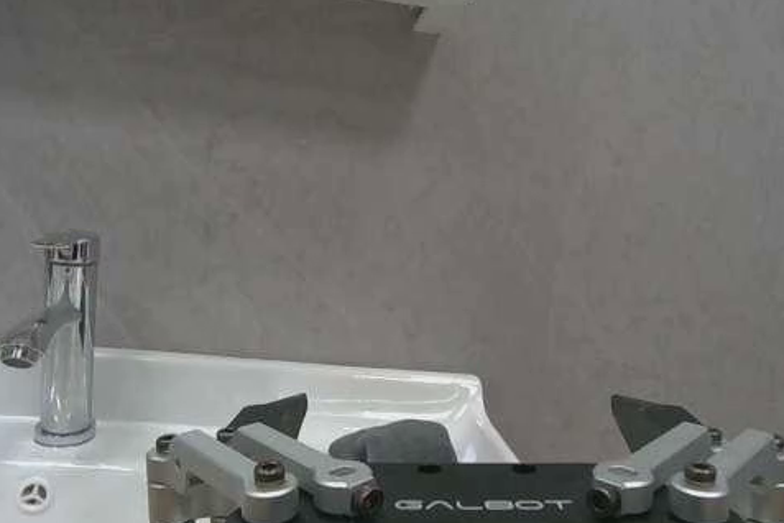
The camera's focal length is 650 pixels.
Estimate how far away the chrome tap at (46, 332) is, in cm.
60.0
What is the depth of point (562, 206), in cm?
73.2
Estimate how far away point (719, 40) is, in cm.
74.6
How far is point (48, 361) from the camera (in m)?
0.570
